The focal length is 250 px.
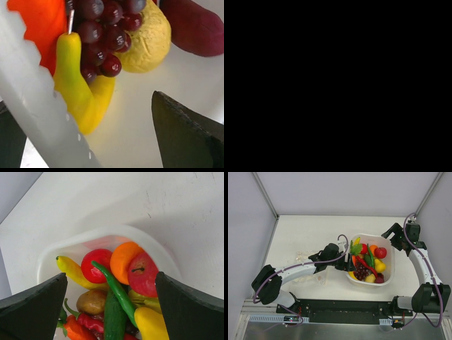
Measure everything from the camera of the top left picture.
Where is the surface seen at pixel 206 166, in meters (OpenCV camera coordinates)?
(0.030, 0.026, 0.084)

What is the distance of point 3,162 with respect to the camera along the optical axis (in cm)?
10.8

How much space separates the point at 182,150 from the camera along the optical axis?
4.12 inches

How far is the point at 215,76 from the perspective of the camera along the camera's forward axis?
246 millimetres

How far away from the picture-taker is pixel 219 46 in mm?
252

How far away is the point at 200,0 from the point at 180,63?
0.251ft

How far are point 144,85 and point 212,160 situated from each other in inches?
6.27

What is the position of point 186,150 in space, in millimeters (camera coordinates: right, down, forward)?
(28, 25, 100)

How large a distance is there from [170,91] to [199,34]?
0.066m

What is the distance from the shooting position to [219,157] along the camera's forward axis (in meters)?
0.075

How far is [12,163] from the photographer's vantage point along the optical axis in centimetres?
12.0

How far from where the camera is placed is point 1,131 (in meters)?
0.104

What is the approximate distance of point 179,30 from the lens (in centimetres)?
25.8

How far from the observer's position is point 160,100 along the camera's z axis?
137mm

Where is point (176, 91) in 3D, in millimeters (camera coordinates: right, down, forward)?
(60, 6, 242)

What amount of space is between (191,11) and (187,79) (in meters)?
0.069

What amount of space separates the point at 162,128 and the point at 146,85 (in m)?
0.107
